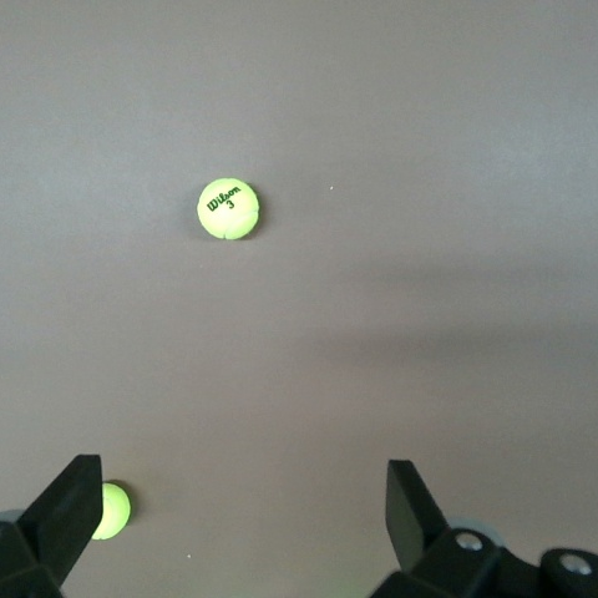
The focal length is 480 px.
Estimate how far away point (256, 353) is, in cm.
61.0
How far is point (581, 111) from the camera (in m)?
0.551
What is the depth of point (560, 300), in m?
0.590
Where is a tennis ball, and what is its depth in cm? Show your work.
Location: (228, 206)
Endpoints: (197, 209), (258, 209)
Size in the image = 258 − 197 = 61 px
Physical size ≈ 6.7 cm
Depth = focal length × physical size ÷ size in the image = 480 × 6.7 ÷ 61 = 52.7 cm
